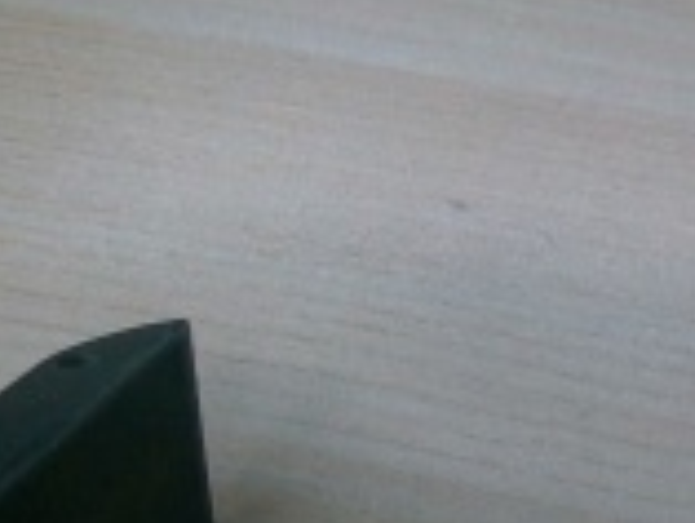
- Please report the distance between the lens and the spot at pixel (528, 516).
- Maybe 6.9 cm.
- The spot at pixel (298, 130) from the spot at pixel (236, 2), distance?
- It comes to 1.8 cm.
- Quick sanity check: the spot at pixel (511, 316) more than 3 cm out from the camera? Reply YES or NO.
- YES
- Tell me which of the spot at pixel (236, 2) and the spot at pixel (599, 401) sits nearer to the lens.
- It looks like the spot at pixel (599, 401) is nearer.
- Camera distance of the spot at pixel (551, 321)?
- I'd say 7.6 cm.
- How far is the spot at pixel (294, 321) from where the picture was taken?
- Approximately 8.1 cm.
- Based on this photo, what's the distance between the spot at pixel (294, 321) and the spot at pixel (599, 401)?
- Around 2.6 cm.
